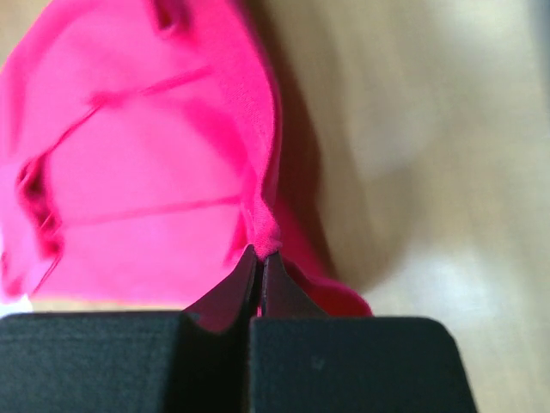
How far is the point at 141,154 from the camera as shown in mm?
274

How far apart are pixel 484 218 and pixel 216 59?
169 mm

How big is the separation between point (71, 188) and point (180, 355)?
37.8cm

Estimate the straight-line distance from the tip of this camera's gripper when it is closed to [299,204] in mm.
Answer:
64

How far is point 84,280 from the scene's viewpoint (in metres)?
0.387

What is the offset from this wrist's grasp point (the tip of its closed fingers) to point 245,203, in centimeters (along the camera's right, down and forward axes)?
(-1.5, -2.3, 7.3)

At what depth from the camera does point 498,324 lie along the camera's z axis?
16.1 centimetres

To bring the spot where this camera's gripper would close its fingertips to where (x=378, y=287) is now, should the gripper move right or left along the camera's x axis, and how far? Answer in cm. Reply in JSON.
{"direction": "right", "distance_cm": 6.4}

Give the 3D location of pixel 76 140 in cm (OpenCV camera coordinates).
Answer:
(-19.5, -6.8, 32.3)

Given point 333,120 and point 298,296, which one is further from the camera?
point 333,120

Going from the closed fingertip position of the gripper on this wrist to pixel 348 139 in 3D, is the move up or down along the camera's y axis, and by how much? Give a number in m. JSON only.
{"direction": "up", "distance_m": 0.056}

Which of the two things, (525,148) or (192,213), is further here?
(192,213)

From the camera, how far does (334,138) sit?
7.21 inches

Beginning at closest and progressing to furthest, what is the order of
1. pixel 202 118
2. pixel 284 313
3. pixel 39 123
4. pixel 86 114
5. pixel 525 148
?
1. pixel 284 313
2. pixel 525 148
3. pixel 202 118
4. pixel 86 114
5. pixel 39 123

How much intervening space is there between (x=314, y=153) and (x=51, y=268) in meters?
0.404

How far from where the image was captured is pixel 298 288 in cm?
9.5

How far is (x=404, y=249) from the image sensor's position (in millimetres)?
177

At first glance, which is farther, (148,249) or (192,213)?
(148,249)

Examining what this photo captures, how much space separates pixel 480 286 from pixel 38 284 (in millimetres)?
533

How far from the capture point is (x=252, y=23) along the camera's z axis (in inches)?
7.55

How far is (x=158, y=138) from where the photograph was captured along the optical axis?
0.257 metres

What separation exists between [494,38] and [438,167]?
56mm

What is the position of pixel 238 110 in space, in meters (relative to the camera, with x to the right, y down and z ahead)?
(-0.023, -0.060, 0.203)

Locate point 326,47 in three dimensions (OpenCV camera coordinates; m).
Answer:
(0.026, -0.084, 0.173)

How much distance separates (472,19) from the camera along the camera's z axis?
13.7cm

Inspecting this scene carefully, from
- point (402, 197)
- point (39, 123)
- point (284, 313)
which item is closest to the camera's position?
point (284, 313)

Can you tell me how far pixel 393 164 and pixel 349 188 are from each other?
0.027 m
